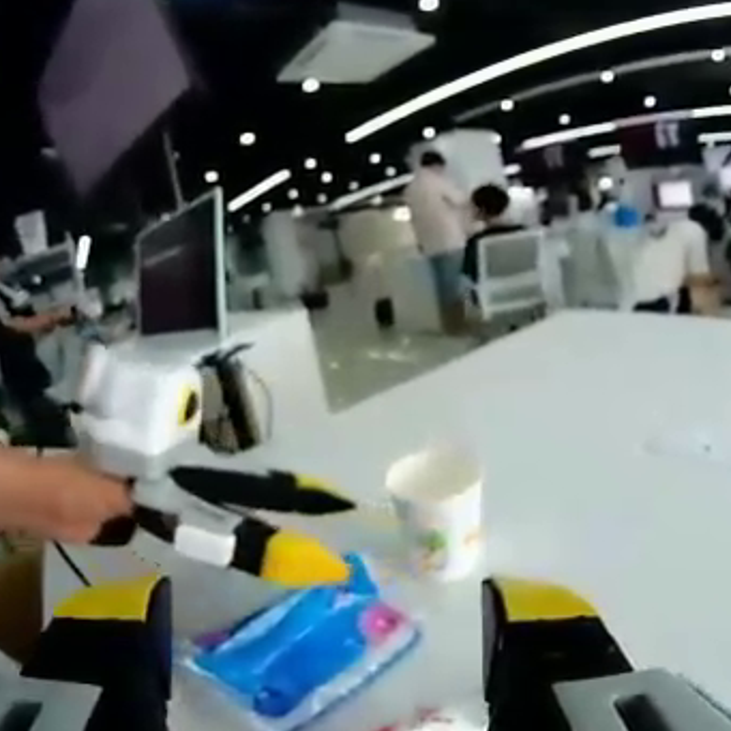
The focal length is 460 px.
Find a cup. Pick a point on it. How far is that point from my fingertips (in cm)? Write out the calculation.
Where the fingertips would meet: at (358, 569), depth ≈ 12.8 cm
Cup: at (440, 506), depth ≈ 28.2 cm
Forward = object depth − fingertip depth = 28.2 − 12.8 = 15.4 cm
Right of the fingertips ≈ 6.7 cm
Down from the fingertips ≈ 2.5 cm
Straight-line distance = √(forward² + right² + down²) = √(15.4² + 6.7² + 2.5²) = 17.0 cm
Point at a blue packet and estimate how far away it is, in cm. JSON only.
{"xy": [301, 657], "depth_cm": 25.3}
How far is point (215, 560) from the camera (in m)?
0.240
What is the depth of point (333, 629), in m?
0.271
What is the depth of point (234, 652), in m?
0.239
